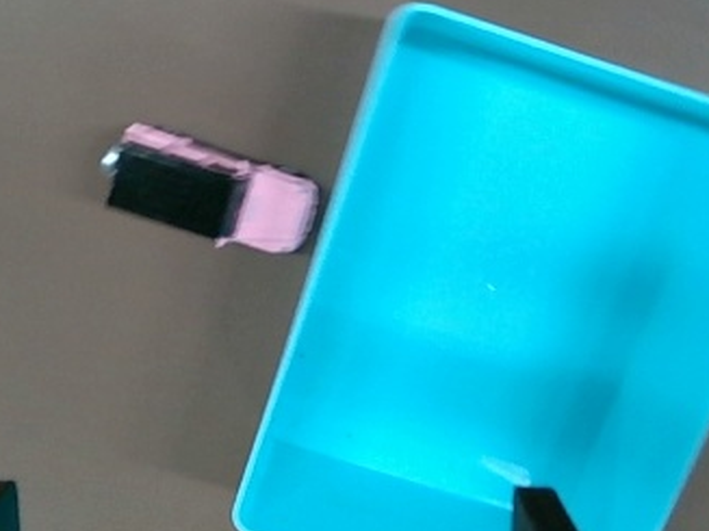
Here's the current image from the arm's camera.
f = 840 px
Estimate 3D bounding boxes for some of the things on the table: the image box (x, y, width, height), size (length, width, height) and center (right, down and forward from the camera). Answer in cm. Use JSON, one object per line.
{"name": "pink and black toy car", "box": [102, 124, 217, 130], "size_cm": [13.0, 5.3, 4.7], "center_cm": [-8.8, -4.9, 52.8]}

